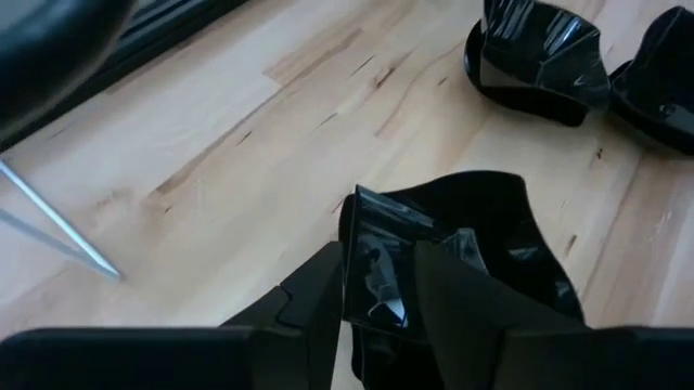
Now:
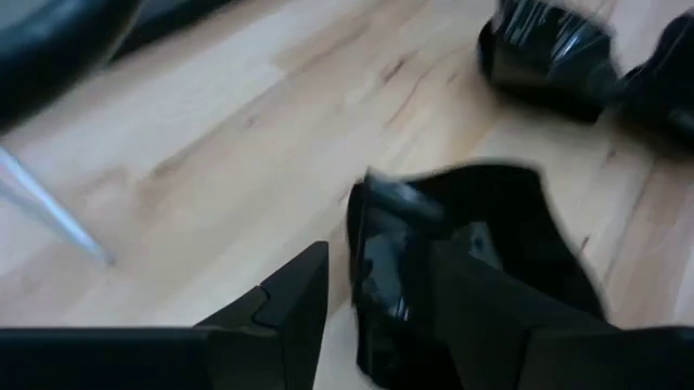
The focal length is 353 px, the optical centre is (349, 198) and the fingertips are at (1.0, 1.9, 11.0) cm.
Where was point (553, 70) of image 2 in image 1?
[541, 71]
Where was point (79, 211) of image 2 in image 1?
[88, 231]
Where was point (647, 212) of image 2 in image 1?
[635, 207]
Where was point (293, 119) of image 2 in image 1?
[288, 131]
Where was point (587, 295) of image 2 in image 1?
[567, 298]
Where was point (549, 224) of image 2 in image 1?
[533, 228]
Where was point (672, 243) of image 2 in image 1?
[659, 237]
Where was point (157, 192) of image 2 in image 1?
[162, 209]
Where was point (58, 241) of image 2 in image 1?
[70, 260]
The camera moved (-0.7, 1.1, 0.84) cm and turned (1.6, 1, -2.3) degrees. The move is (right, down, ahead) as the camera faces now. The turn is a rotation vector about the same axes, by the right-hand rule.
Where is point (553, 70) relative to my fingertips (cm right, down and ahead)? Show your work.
Same point in image 1: (541, 71)
Lens distortion: small
With the camera's turn undone = (541, 71) rotated by (-1.6, -1, 2.3) degrees = (536, 91)
Parallax in y = 91 − 70 = 21 px
Pixels from centre = 91 − 198 = -107 px
Depth = (focal length × move down − pixels from centre × move ahead) ÷ parallax = (353 × 1.1 − (-107) × 0.84) ÷ 21 = (388.3 − (-89.88)) ÷ 21 = 478.18 ÷ 21 = 22.8 cm
Right of the camera ≈ 13.4 cm
Down from the camera ≈ -8.4 cm
Offset = (right, down, depth) − fingertips = (13.4, -8.4, 22.8) − (1.0, 1.9, 11.0) = (12.4, -10.3, 11.8) cm
Between the fingers? no
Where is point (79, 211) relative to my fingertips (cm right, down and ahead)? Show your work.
Same point in image 1: (88, 231)
Lens distortion: small
With the camera's turn undone = (88, 231) rotated by (-1.6, -1, 2.3) degrees = (76, 231)
Parallax in y = 231 − 211 = 20 px
Pixels from centre = 231 − 198 = 33 px
Depth = (focal length × move down − pixels from centre × move ahead) ÷ parallax = (353 × 1.1 − 33 × 0.84) ÷ 20 = (388.3 − 27.72) ÷ 20 = 360.58 ÷ 20 = 18.0 cm
Right of the camera ≈ -14.0 cm
Down from the camera ≈ 0.7 cm
Offset = (right, down, depth) − fingertips = (-14.0, 0.7, 18.0) − (1.0, 1.9, 11.0) = (-15.0, -1.2, 7.0) cm
Between the fingers? no
